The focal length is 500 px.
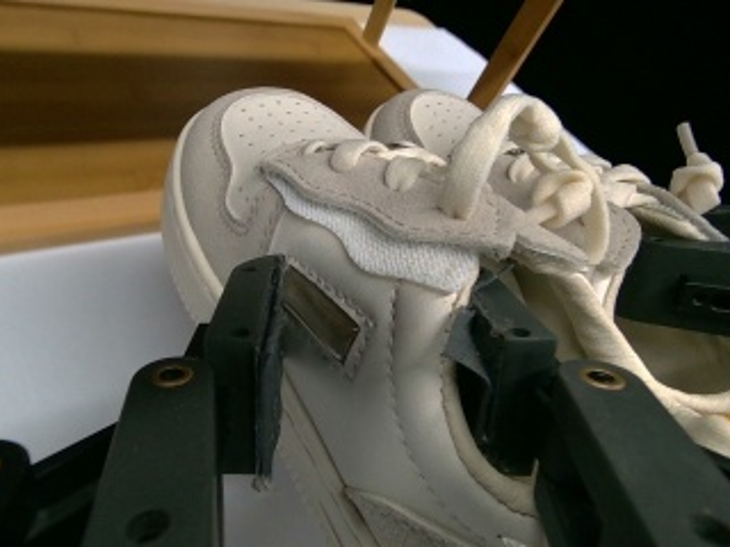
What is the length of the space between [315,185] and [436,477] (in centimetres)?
5.8

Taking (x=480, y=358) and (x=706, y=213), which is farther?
(x=706, y=213)

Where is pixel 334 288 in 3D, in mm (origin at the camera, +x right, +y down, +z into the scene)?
(-6, 3, 93)

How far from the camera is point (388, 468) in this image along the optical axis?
8.7cm

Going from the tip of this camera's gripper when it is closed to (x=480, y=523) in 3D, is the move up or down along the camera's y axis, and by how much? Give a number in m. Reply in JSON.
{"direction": "down", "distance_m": 0.033}

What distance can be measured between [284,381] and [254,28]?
15.13 inches

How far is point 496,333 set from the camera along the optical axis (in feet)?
0.258

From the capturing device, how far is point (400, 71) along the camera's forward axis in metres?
0.437

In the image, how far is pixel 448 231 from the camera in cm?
9.0

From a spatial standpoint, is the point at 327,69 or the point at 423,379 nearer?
the point at 423,379

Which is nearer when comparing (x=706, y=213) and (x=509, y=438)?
(x=509, y=438)

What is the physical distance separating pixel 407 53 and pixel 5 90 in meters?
0.358

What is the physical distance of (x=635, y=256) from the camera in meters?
0.130

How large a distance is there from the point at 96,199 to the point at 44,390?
9.5cm

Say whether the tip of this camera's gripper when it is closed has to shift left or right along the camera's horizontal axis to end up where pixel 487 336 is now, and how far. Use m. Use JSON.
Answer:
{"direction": "right", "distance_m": 0.021}

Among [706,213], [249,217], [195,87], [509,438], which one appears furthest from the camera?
[195,87]

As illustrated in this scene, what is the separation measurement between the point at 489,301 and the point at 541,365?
0.047ft

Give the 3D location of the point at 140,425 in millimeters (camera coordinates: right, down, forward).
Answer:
(-27, 18, 57)

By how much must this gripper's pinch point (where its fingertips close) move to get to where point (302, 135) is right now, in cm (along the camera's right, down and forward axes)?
(-1.6, -4.7, 2.6)

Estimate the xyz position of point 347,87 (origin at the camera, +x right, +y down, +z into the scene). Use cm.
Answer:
(-1.4, -14.8, 39.5)

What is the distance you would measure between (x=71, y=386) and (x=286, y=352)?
0.402 feet

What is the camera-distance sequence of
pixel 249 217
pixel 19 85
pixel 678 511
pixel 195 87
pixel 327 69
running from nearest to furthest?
pixel 678 511
pixel 249 217
pixel 19 85
pixel 195 87
pixel 327 69

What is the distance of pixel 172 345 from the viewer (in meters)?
0.201

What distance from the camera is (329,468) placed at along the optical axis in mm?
94

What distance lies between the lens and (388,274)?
3.52 inches

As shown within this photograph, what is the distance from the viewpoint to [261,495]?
0.586 feet

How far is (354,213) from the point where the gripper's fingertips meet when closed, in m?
0.027
